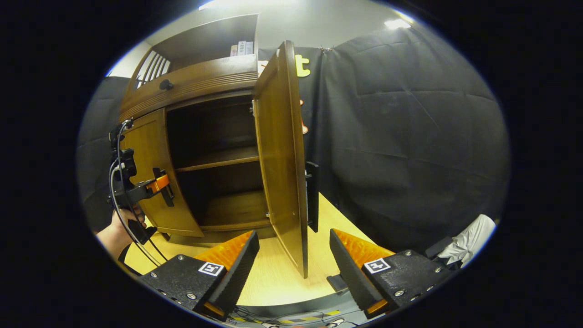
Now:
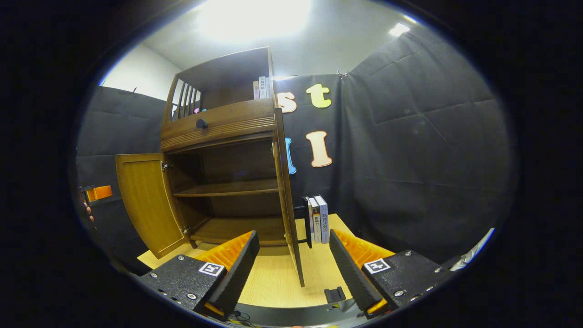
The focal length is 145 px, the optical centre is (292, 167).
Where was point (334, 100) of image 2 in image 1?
[313, 71]
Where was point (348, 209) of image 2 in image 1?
[324, 180]
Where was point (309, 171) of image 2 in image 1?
hidden
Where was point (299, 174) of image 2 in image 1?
hidden
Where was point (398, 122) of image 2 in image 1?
[383, 96]
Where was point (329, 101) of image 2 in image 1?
[308, 71]
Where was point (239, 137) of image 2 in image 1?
[211, 96]
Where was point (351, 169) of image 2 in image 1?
[327, 140]
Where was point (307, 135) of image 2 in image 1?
hidden
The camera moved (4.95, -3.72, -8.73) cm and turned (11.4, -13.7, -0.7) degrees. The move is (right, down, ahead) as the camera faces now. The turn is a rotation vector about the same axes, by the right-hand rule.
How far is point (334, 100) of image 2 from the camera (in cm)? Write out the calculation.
In image 1: (313, 71)
Lens distortion: too large to triangulate
Depth by eye ≈ 109.4 cm
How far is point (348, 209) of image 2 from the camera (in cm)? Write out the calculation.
In image 1: (324, 180)
Lens distortion: too large to triangulate
Depth by eye ≈ 105.4 cm
